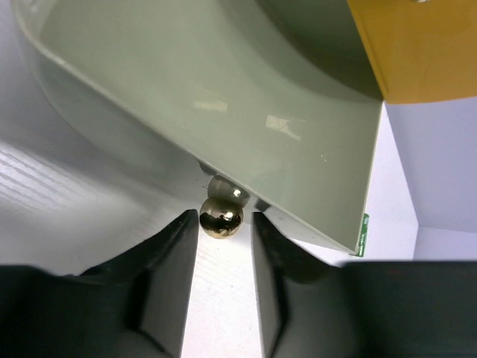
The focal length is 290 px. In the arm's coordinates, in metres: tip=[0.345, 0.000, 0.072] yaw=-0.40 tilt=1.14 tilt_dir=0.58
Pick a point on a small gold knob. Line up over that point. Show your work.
Small gold knob: pixel (220, 218)
Going straight down, the gripper lands at: (224, 216)
Error right in the image: about -0.007 m
Error up in the image: about 0.000 m
Image right, in the arm's axes = (cos(yaw), sin(yaw)) = (cos(-0.40), sin(-0.40)) = (0.921, -0.389)
Image up, in the arm's axes = (-sin(yaw), cos(yaw)) = (0.389, 0.921)
Move = error right * image right + error up * image up = -0.007 * (0.921, -0.389) + 0.000 * (0.389, 0.921) = (-0.006, 0.003) m
Target = tip + move = (0.345, 0.000) + (-0.006, 0.003) = (0.339, 0.003) m
Distance to move = sqrt((-0.006)^2 + 0.003^2) = 0.007 m
Lined up before moving (within 0.02 m)? 0.007 < 0.02, so yes
